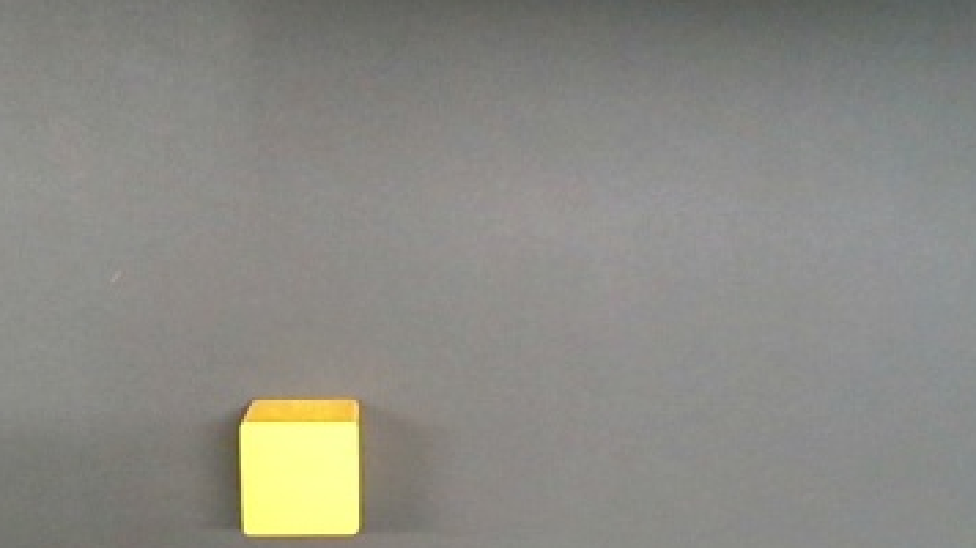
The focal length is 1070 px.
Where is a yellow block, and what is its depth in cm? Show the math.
Location: (300, 442)
Opposite edges: (242, 468), (357, 468)
Size in pixels = 357 - 242 = 115 px
True size ~ 4.9 cm
Distance = focal length * true size / size in pixels = 1070 * 4.9 / 115 = 45.6 cm
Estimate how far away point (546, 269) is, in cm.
48.7
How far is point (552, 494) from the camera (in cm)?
50.4
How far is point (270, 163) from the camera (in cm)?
48.0
